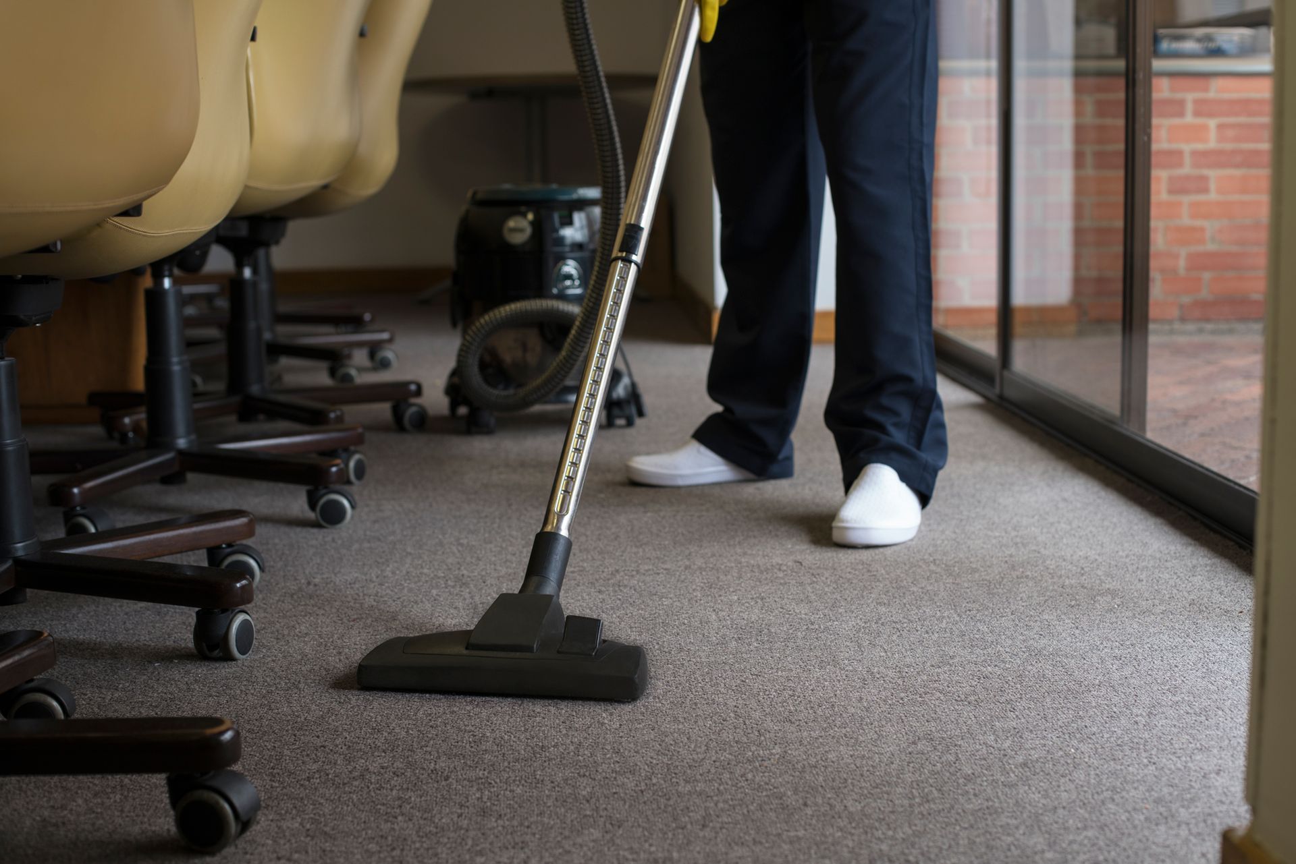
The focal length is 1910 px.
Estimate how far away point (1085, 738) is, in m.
1.886
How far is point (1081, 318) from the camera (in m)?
2.906
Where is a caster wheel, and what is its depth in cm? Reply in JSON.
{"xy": [212, 809], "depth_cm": 172.7}
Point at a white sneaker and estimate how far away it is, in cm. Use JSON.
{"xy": [684, 468], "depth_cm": 267.4}
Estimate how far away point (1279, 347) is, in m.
1.588
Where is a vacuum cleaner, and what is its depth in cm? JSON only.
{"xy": [520, 275], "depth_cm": 321.2}
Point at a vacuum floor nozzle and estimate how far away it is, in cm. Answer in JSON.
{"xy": [514, 655], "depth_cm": 196.2}
